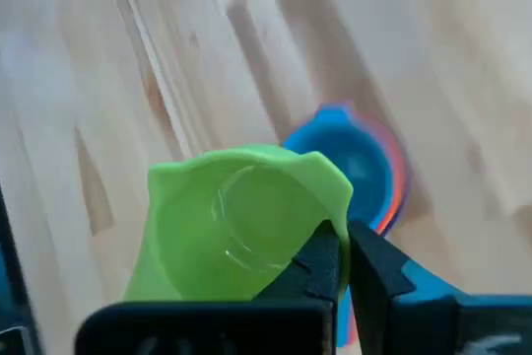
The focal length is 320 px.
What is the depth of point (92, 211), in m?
0.319
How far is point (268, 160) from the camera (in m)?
0.101
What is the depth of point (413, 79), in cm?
23.8
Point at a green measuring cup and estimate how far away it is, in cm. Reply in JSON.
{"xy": [243, 200], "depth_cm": 12.3}
